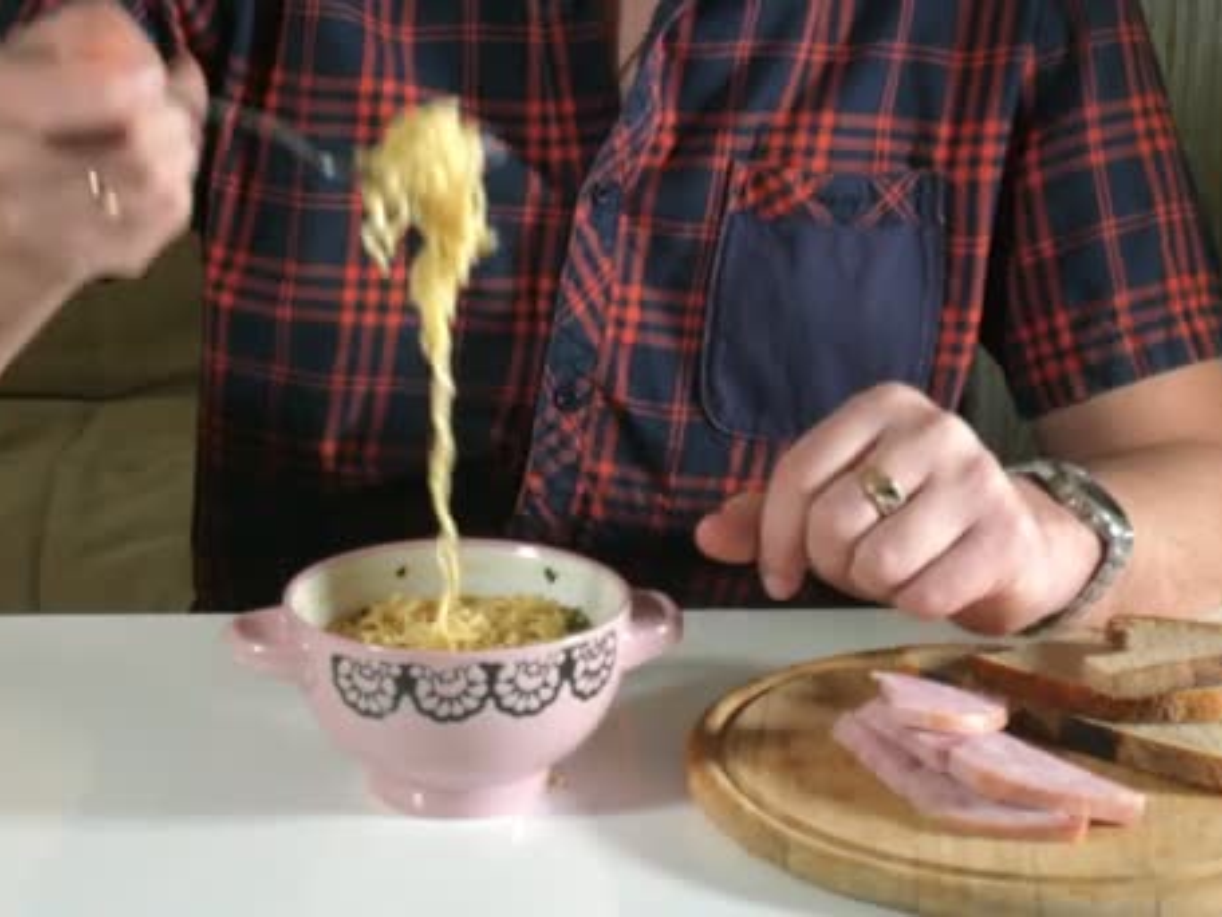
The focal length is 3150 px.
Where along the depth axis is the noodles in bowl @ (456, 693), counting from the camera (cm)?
Approximately 116.1 centimeters.
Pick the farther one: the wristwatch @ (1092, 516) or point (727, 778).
the wristwatch @ (1092, 516)
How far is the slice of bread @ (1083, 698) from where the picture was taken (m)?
I'd estimate 1.246 meters.
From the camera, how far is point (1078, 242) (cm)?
157.7 centimeters or so.
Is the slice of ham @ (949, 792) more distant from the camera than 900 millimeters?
Yes
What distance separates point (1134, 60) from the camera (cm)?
It's roughly 158.5 centimeters from the lens.
